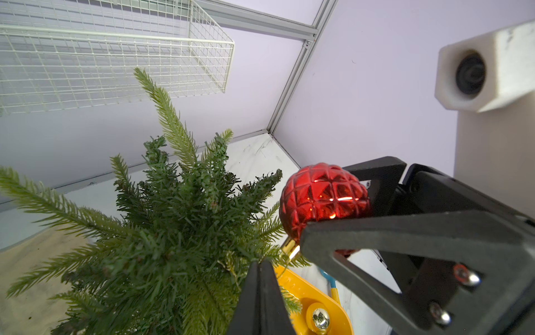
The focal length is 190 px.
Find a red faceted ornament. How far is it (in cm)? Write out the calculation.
Location: (324, 193)
Edge pixels: (279, 214), (359, 182)
Span in pixels = sqrt((359 - 279)**2 + (214 - 182)**2) = 86 px
Physical span ~ 5.2 cm
Depth = focal length * physical span / span in pixels = 190 * 5.2 / 86 = 11.5 cm
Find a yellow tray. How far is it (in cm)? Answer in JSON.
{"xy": [298, 286], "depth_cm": 46.7}
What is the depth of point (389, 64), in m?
0.528
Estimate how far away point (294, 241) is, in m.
0.118
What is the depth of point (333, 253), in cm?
9.8
